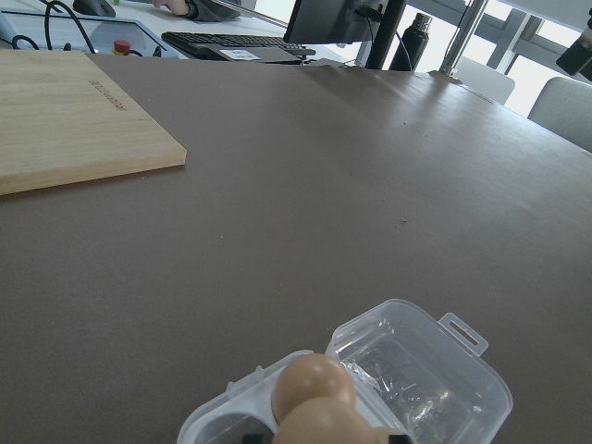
Along the camera's viewing axis, pixel (x=52, y=374) is 9 inches out.
Pixel (x=399, y=251) is at a depth of 17 inches.
The camera is separated from pixel (x=206, y=79) by 25 inches.
As far as I can tell, pixel (x=571, y=261) is 20 inches from the camera.
As far as I can tell, pixel (x=189, y=182) is 16 inches from the camera.
Pixel (x=285, y=189) sits 18 inches from the camera.
Seen from the camera, pixel (x=73, y=282) lies at a depth of 11 inches.
Going straight from pixel (x=206, y=79) to pixel (x=189, y=182) covers 11 inches.
